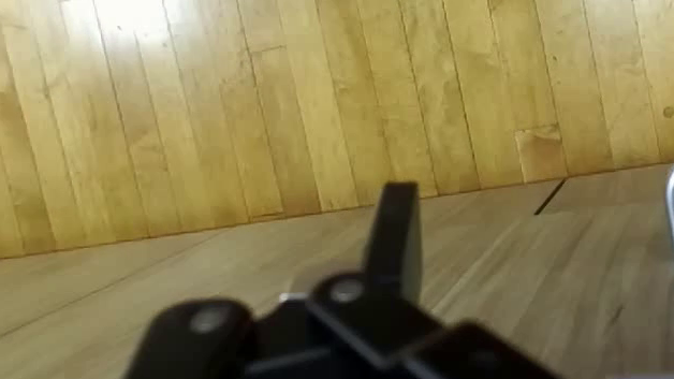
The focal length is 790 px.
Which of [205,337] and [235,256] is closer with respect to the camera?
[205,337]

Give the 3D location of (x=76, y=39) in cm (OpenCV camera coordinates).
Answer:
(-36.5, -21.8, 120.2)

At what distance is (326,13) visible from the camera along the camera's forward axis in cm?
101.4

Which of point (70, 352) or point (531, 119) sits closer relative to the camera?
point (70, 352)

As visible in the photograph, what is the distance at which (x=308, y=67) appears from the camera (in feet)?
3.407

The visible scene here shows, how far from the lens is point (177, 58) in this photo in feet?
3.702

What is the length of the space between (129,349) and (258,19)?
0.569 m

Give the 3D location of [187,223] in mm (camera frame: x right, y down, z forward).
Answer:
(-202, 45, 1162)

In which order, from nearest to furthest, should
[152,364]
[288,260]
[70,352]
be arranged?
1. [152,364]
2. [70,352]
3. [288,260]

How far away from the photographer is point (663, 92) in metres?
0.841

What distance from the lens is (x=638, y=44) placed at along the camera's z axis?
33.23 inches

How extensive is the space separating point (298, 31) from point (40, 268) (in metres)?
0.448

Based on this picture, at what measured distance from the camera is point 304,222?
1.004m

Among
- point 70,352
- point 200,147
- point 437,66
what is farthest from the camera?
point 200,147

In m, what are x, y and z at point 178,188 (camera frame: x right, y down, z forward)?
(-0.215, -0.004, 1.161)

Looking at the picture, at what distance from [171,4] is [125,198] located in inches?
11.28

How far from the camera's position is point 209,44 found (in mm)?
1101

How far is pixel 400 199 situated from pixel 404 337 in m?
0.052

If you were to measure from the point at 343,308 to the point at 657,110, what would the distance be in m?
0.823

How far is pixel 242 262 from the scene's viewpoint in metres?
0.835

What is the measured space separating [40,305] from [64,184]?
43.5cm

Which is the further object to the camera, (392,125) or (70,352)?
(392,125)

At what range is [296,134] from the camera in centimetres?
106.3
